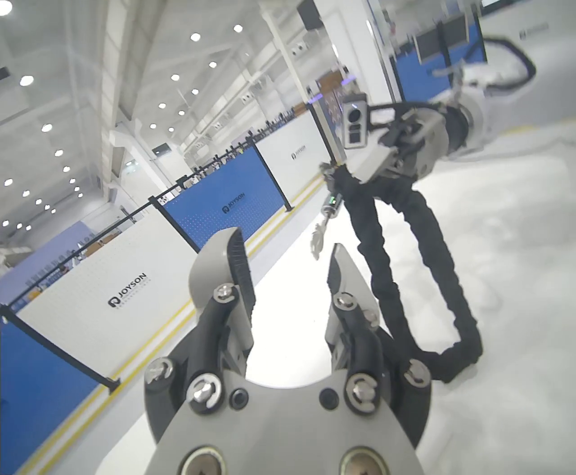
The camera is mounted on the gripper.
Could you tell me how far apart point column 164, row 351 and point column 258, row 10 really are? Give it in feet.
Approximately 17.6 ft.
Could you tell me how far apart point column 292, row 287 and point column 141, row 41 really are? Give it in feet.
Approximately 14.5 ft.
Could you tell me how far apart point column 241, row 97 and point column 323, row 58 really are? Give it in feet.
Approximately 6.7 ft.
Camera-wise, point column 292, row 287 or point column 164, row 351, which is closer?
Point column 292, row 287 is nearer the lens.
